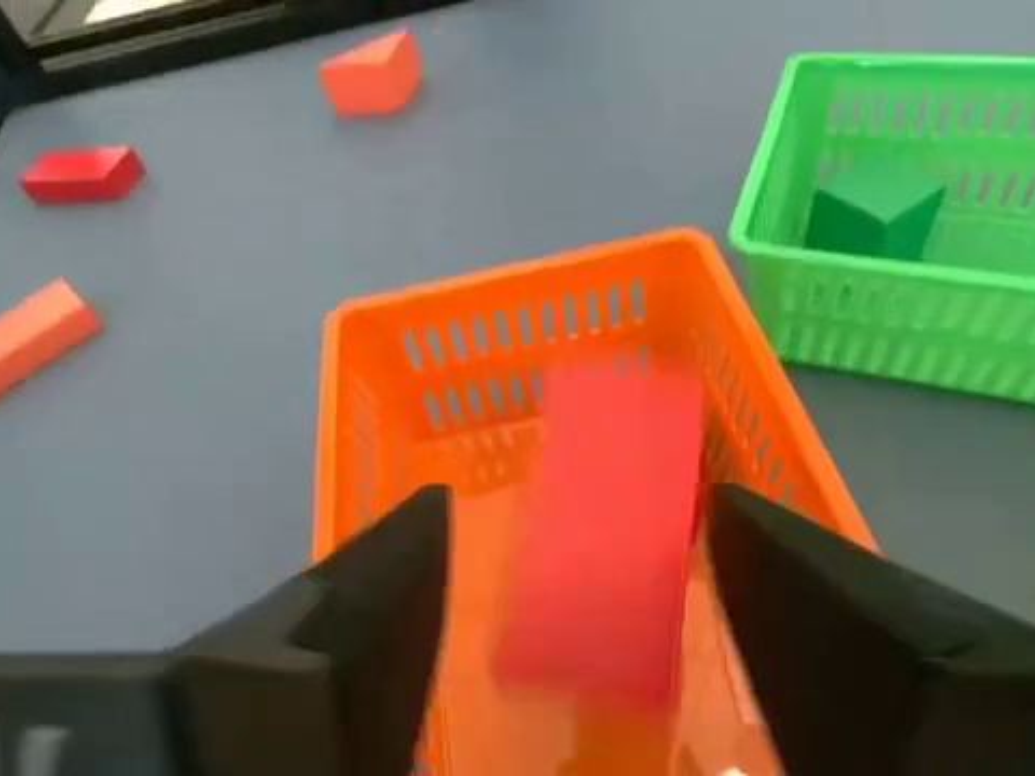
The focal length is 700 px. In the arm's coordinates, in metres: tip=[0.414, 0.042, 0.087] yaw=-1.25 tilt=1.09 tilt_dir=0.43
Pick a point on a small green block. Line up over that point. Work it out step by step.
Small green block: pixel (876, 205)
Where the gripper would land: (629, 693)
Error right in the picture ≈ 0.098 m
Error up in the picture ≈ 0.137 m
Picture right, in the arm's axes = (cos(yaw), sin(yaw)) = (cos(-1.25), sin(-1.25)) = (0.315, -0.949)
Picture up, in the arm's axes = (-sin(yaw), cos(yaw)) = (0.949, 0.315)
Move = error right · picture right + error up · picture up = 0.098 · (0.315, -0.949) + 0.137 · (0.949, 0.315) = (0.161, -0.050) m
Goal = tip + move = (0.414, 0.042) + (0.161, -0.050) = (0.575, -0.008) m
Length of the move = √(0.161² + (-0.050)²) = 0.169 m
Lined up before the move (within 0.02 m)? 0.169 ≥ 0.02, so no
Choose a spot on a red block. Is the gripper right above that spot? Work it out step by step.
Red block: pixel (74, 175)
Where the gripper would land: (629, 693)
Error right in the picture ≈ -0.277 m
Error up in the picture ≈ 0.287 m
Picture right, in the arm's axes = (cos(yaw), sin(yaw)) = (cos(-1.25), sin(-1.25)) = (0.315, -0.949)
Picture up, in the arm's axes = (-sin(yaw), cos(yaw)) = (0.949, 0.315)
Move = error right · picture right + error up · picture up = -0.277 · (0.315, -0.949) + 0.287 · (0.949, 0.315) = (0.185, 0.353) m
Goal = tip + move = (0.414, 0.042) + (0.185, 0.353) = (0.599, 0.395) m
Length of the move = √(0.185² + 0.353²) = 0.399 m
Lined up (within 0.02 m)? 0.399 ≥ 0.02, so no
